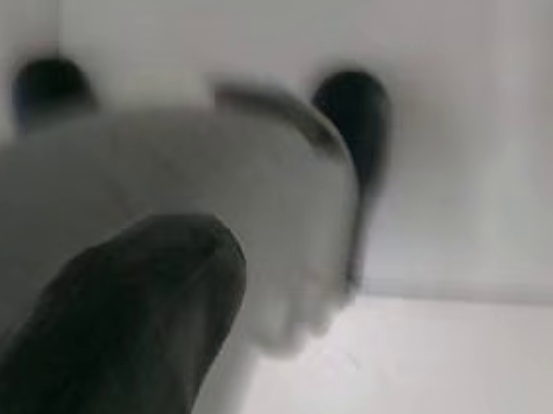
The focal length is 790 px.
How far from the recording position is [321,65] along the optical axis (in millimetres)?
584

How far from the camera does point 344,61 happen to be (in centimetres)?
58.2

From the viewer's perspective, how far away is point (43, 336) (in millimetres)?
75

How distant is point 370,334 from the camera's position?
62.1cm

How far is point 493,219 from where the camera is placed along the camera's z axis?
57.9 centimetres

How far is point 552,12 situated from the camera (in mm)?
555

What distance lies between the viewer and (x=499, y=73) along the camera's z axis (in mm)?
566
